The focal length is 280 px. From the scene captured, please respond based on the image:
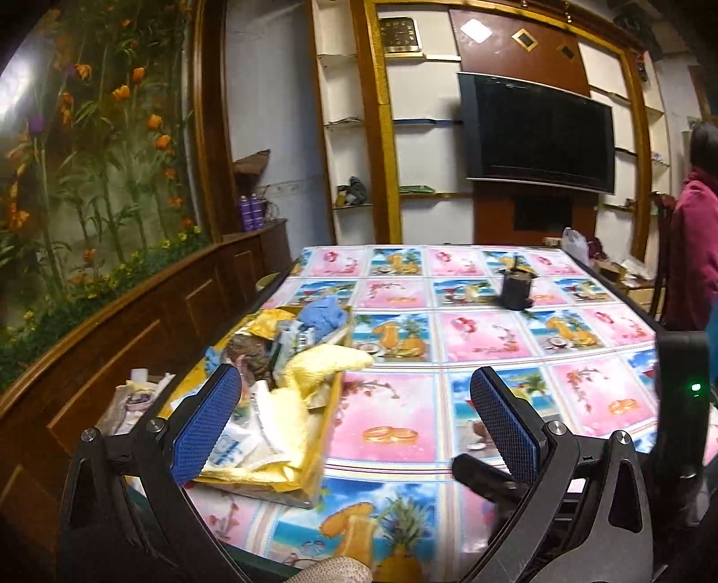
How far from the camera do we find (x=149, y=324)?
854 millimetres

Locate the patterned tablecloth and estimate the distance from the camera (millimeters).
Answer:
(494, 341), 356 millimeters

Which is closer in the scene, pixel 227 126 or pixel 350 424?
pixel 350 424

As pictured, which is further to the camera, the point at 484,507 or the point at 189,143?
the point at 189,143

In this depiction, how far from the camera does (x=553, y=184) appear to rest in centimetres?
132.0

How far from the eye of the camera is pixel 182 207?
1143 millimetres

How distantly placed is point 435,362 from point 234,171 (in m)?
1.593

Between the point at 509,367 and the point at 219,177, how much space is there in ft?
5.485

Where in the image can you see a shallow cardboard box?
(321,442)

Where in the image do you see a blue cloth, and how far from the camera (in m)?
(323, 312), 0.382 m

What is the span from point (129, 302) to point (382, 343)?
93.1cm

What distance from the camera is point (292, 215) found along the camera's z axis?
1819 millimetres

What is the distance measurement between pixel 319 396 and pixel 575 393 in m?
0.300

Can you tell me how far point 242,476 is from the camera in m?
0.161

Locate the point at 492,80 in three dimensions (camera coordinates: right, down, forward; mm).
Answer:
(799, -1248, 1106)

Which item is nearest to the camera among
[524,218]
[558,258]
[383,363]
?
[383,363]

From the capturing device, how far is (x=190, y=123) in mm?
1049

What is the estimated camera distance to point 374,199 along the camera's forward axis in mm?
1600

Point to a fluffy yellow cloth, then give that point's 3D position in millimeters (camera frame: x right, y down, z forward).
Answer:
(314, 366), at (-39, 69, 257)

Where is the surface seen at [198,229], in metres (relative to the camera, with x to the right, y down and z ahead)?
(-0.799, -0.326, 1.217)

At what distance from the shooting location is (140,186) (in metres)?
0.853
